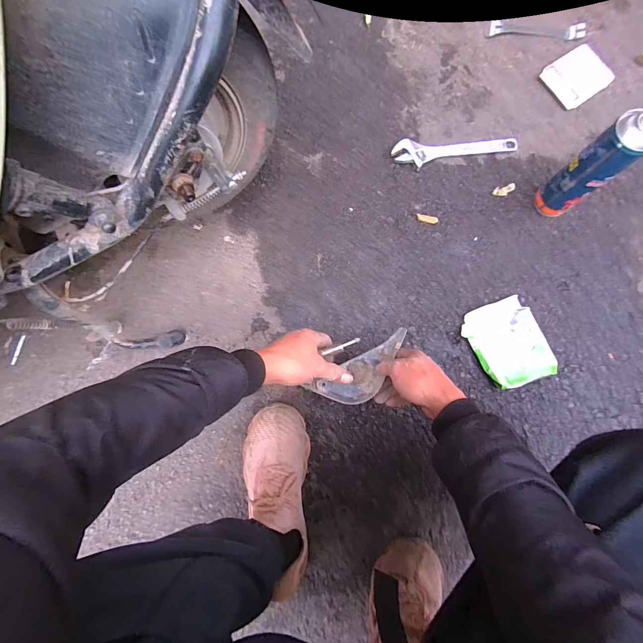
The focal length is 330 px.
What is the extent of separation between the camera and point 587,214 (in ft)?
2.086

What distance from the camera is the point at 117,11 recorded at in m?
0.255

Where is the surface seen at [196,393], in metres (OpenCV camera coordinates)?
(-0.117, 0.067, 0.308)

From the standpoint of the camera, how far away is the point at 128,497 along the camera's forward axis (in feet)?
2.014

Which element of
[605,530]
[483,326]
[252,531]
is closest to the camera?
[605,530]

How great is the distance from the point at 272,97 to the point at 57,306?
441mm

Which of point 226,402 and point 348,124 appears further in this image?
point 348,124

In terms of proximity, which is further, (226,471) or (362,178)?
(362,178)

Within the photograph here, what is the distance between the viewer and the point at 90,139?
0.318 meters

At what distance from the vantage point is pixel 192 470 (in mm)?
616

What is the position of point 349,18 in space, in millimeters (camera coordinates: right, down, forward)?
(61, -661, 717)

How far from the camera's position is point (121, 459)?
0.817ft

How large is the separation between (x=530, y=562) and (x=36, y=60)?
557 mm

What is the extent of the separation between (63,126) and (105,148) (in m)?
0.036

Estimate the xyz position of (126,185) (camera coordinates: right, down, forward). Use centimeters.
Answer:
(-22.4, -15.6, 37.7)

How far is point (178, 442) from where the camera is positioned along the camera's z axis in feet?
0.991

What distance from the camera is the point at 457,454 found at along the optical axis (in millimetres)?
349

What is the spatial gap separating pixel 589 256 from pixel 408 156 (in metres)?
0.390

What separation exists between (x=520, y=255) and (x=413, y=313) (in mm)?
233

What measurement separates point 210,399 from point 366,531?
43.2cm

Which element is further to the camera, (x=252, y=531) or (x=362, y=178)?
(x=362, y=178)

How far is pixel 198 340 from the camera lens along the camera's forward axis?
2.105 ft

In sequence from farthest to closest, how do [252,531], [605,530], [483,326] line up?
[483,326] → [252,531] → [605,530]
